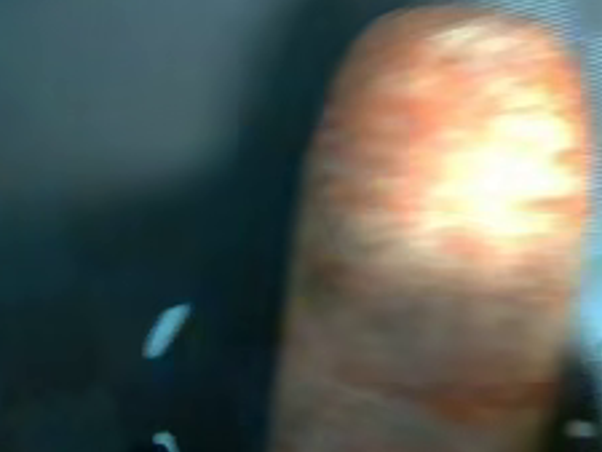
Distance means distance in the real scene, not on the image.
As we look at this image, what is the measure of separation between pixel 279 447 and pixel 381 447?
12 millimetres

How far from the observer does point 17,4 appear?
0.330 feet

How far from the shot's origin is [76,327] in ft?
0.340

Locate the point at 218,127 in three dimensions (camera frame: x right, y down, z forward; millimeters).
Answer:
(-9, -11, 101)

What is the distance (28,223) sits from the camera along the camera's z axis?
0.103 metres

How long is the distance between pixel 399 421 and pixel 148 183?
0.041 meters

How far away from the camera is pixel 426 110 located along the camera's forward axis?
7.8cm

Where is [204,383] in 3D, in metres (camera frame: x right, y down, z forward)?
(-0.011, 0.018, 0.104)

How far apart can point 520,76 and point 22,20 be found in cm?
5.7

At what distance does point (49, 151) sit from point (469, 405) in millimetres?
55

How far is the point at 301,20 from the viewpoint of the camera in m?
0.100

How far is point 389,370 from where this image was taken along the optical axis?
80 millimetres

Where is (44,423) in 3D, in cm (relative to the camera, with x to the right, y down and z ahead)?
(-2.9, 2.2, 10.5)

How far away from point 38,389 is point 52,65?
37mm

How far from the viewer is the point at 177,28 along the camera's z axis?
0.100 m

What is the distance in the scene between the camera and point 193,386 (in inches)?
4.09

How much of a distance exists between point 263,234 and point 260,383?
1.7 cm

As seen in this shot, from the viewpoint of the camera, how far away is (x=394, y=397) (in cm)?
8.1
